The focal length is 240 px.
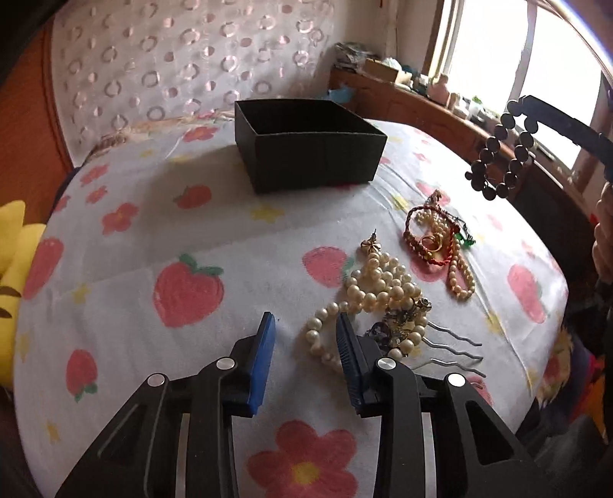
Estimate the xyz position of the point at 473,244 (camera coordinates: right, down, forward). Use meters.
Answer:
(0.174, -0.016, 0.200)

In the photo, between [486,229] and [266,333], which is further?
[486,229]

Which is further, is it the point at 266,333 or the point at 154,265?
the point at 154,265

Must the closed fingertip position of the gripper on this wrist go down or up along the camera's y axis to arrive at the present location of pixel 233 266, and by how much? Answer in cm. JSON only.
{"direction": "up", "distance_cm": 3.1}

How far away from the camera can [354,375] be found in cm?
7.5

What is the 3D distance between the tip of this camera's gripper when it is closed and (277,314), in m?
0.02

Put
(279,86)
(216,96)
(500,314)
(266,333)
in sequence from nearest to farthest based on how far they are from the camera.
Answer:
(266,333), (500,314), (216,96), (279,86)

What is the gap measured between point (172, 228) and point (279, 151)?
104 mm

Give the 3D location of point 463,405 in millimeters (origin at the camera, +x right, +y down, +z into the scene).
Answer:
(48, 44, 50)

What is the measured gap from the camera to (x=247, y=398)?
6.4cm

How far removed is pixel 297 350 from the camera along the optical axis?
122mm

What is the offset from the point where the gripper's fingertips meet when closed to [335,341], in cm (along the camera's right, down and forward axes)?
(1.6, 1.1, -0.4)

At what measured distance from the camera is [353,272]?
15.5 centimetres

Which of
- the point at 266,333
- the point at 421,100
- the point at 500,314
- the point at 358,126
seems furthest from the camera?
the point at 421,100

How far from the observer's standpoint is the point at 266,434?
9.1 cm

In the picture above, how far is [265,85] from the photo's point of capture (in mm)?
1579

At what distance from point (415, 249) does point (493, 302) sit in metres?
0.09

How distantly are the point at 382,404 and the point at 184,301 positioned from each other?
12.1cm

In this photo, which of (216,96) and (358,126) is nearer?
(358,126)

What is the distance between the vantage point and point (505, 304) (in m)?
0.16

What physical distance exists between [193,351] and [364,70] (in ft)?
6.91

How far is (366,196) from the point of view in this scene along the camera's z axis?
218 millimetres

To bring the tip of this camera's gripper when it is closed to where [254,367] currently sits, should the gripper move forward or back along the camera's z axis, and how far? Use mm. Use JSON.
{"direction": "back", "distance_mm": 55}

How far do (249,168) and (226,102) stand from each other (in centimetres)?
194.6

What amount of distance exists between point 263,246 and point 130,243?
0.365ft

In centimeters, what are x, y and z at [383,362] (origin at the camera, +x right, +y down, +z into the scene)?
(2.7, 3.6, 7.4)

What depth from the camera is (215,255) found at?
0.15m
